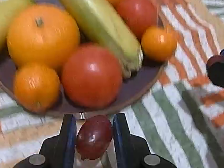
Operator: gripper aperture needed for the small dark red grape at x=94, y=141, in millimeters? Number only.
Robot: 18
